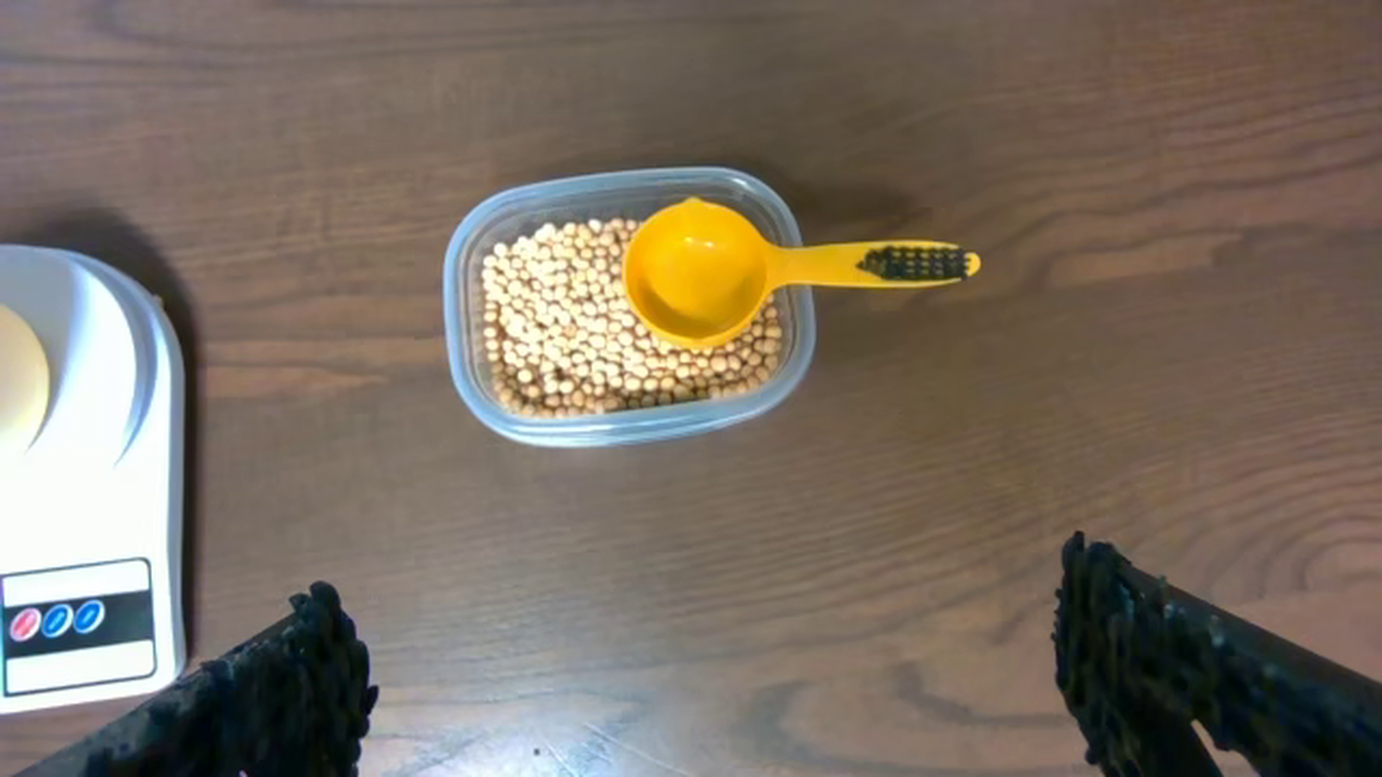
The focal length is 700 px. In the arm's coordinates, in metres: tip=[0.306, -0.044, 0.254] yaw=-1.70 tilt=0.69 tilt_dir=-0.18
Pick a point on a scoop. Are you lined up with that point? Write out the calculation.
Scoop: at (696, 273)
Going straight down, the gripper lands at: (660, 591)
Offset right in the image ~ 0.013 m
Offset up in the image ~ 0.142 m
Image right, in the arm's axes = (cos(yaw), sin(yaw)) = (cos(-1.70), sin(-1.70)) = (-0.129, -0.992)
Image up, in the arm's axes = (-sin(yaw), cos(yaw)) = (0.992, -0.129)
Move = offset right * image right + offset up * image up = 0.013 * (-0.129, -0.992) + 0.142 * (0.992, -0.129) = (0.139, -0.031) m
Target = tip + move = (0.306, -0.044) + (0.139, -0.031) = (0.445, -0.075) m
Length of the move = sqrt(0.139**2 + (-0.031)**2) = 0.142 m
Lined up (within 0.02 m)? 0.142 >= 0.02, so no
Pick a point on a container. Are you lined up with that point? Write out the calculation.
Container: at (467, 324)
Going straight down, the gripper lands at: (660, 591)
Offset right in the image ~ -0.087 m
Offset up in the image ~ 0.114 m
Image right, in the arm's axes = (cos(yaw), sin(yaw)) = (cos(-1.70), sin(-1.70)) = (-0.129, -0.992)
Image up, in the arm's axes = (-sin(yaw), cos(yaw)) = (0.992, -0.129)
Move = offset right * image right + offset up * image up = -0.087 * (-0.129, -0.992) + 0.114 * (0.992, -0.129) = (0.124, 0.072) m
Target = tip + move = (0.306, -0.044) + (0.124, 0.072) = (0.430, 0.028) m
Length of the move = sqrt(0.124**2 + 0.072**2) = 0.143 m
Lined up (within 0.02 m)? 0.143 >= 0.02, so no
